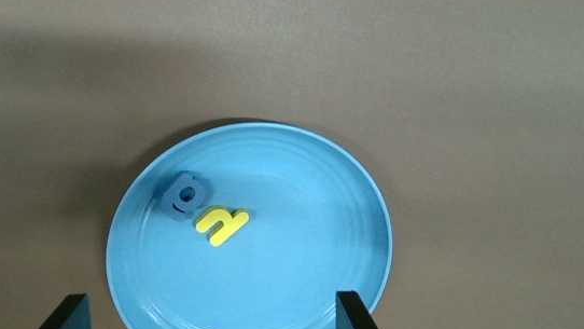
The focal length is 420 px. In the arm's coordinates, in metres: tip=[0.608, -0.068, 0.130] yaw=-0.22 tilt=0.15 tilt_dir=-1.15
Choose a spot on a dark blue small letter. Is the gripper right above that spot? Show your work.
Dark blue small letter: pixel (183, 194)
Going straight down, the gripper lands at: (207, 191)
Offset right in the picture ≈ -0.016 m
Offset up in the picture ≈ -0.003 m
Picture right, in the arm's axes = (cos(yaw), sin(yaw)) = (cos(-0.22), sin(-0.22)) = (0.976, -0.218)
Picture up, in the arm's axes = (-sin(yaw), cos(yaw)) = (0.218, 0.976)
Move = offset right * picture right + offset up * picture up = -0.016 * (0.976, -0.218) + (-0.003) * (0.218, 0.976) = (-0.016, 0.001) m
Target = tip + move = (0.608, -0.068) + (-0.016, 0.001) = (0.592, -0.067) m
Distance to move = sqrt((-0.016)^2 + 0.001^2) = 0.016 m
Lined up (within 0.02 m)? 0.016 < 0.02, so yes
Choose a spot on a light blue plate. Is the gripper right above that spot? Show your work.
Light blue plate: pixel (325, 243)
Going straight down, the gripper lands at: (207, 191)
Offset right in the picture ≈ 0.087 m
Offset up in the picture ≈ -0.046 m
Picture right, in the arm's axes = (cos(yaw), sin(yaw)) = (cos(-0.22), sin(-0.22)) = (0.976, -0.218)
Picture up, in the arm's axes = (-sin(yaw), cos(yaw)) = (0.218, 0.976)
Move = offset right * picture right + offset up * picture up = 0.087 * (0.976, -0.218) + (-0.046) * (0.218, 0.976) = (0.075, -0.064) m
Target = tip + move = (0.608, -0.068) + (0.075, -0.064) = (0.683, -0.132) m
Distance to move = sqrt(0.075^2 + (-0.064)^2) = 0.099 m
Lined up (within 0.02 m)? 0.099 >= 0.02, so no
